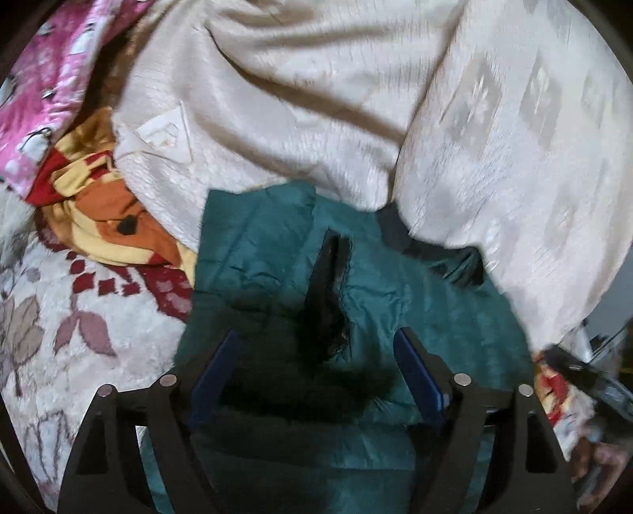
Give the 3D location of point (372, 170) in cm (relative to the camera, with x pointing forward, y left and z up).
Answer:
(28.3, -7.0, 11.8)

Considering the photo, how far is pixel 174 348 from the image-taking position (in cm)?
16.0

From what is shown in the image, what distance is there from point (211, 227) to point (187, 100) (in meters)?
0.207

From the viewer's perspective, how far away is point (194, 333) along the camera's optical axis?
0.148 meters

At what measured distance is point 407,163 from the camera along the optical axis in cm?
24.6

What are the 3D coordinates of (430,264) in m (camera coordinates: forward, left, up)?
(0.272, -0.137, 0.001)

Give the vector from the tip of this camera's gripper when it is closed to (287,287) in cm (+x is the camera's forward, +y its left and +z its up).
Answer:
(6.0, 2.3, 1.7)

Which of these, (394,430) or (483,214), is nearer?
(394,430)

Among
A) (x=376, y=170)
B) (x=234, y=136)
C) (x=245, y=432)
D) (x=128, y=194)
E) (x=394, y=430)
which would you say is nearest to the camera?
(x=245, y=432)

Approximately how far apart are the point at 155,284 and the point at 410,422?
269 mm

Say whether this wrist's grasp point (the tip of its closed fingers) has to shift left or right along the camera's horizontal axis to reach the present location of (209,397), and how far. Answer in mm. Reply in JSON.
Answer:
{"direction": "left", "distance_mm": 39}

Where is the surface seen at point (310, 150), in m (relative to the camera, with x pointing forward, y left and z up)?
(0.238, 0.007, 0.121)

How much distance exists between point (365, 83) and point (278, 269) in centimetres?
24.4

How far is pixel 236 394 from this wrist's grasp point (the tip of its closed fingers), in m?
0.072

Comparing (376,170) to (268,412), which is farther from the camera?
(376,170)

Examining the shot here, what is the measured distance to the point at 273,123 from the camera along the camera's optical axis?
242mm

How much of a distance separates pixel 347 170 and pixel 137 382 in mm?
285

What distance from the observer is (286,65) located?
0.709ft

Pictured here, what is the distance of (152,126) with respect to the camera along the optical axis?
24.1cm

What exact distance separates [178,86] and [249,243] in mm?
273

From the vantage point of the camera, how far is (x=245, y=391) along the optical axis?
0.455 ft

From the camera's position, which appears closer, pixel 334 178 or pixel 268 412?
pixel 268 412

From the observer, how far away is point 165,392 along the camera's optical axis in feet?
0.202

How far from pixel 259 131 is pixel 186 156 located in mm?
104

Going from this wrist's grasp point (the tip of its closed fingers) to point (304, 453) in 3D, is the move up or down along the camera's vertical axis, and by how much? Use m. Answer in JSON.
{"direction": "down", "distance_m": 0.092}

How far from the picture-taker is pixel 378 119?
0.835 ft

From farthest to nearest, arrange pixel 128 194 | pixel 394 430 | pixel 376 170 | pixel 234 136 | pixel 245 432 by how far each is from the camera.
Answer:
pixel 376 170
pixel 234 136
pixel 128 194
pixel 394 430
pixel 245 432
